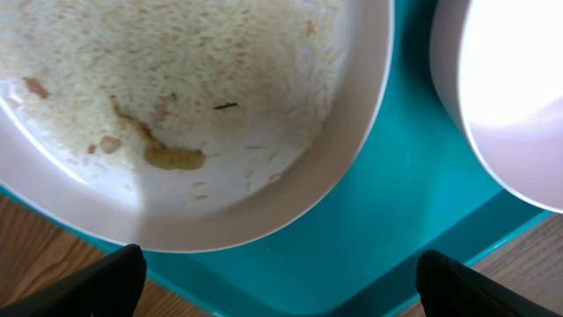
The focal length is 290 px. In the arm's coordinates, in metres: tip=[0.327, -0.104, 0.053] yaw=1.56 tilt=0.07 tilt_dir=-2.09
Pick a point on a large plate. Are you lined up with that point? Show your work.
Large plate: pixel (292, 170)
Where the gripper would land: (287, 181)
Error right in the picture ≈ 0.002 m
Error up in the picture ≈ 0.006 m
Picture right, in the arm's axes = (cos(yaw), sin(yaw)) = (cos(1.56), sin(1.56)) = (0.011, 1.000)
Picture up, in the arm's axes = (-sin(yaw), cos(yaw)) = (-1.000, 0.011)
Move = error right × picture right + error up × picture up = 0.002 × (0.011, 1.000) + 0.006 × (-1.000, 0.011) = (-0.006, 0.002) m
Goal = tip + move = (0.327, -0.104) + (-0.006, 0.002) = (0.321, -0.102) m
Distance to move = √((-0.006)² + 0.002²) = 0.006 m
Lined up (within 0.02 m)? 0.006 < 0.02, so yes
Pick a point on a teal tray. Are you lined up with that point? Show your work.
Teal tray: pixel (369, 238)
Where the gripper would land: (287, 181)
Error right in the picture ≈ 0.048 m
Error up in the picture ≈ -0.039 m
Picture right, in the arm's axes = (cos(yaw), sin(yaw)) = (cos(1.56), sin(1.56)) = (0.011, 1.000)
Picture up, in the arm's axes = (-sin(yaw), cos(yaw)) = (-1.000, 0.011)
Move = error right × picture right + error up × picture up = 0.048 × (0.011, 1.000) + (-0.039) × (-1.000, 0.011) = (0.040, 0.048) m
Goal = tip + move = (0.327, -0.104) + (0.040, 0.048) = (0.367, -0.056) m
Distance to move = √(0.040² + 0.048²) = 0.062 m
Lined up (within 0.02 m)? 0.062 ≥ 0.02, so no
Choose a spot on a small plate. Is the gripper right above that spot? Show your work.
Small plate: pixel (519, 97)
Where the gripper would land: (287, 181)
Error right in the picture ≈ 0.104 m
Error up in the picture ≈ 0.044 m
Picture right, in the arm's axes = (cos(yaw), sin(yaw)) = (cos(1.56), sin(1.56)) = (0.011, 1.000)
Picture up, in the arm's axes = (-sin(yaw), cos(yaw)) = (-1.000, 0.011)
Move = error right × picture right + error up × picture up = 0.104 × (0.011, 1.000) + 0.044 × (-1.000, 0.011) = (-0.043, 0.104) m
Goal = tip + move = (0.327, -0.104) + (-0.043, 0.104) = (0.284, 0.000) m
Distance to move = √((-0.043)² + 0.104²) = 0.113 m
Lined up (within 0.02 m)? 0.113 ≥ 0.02, so no
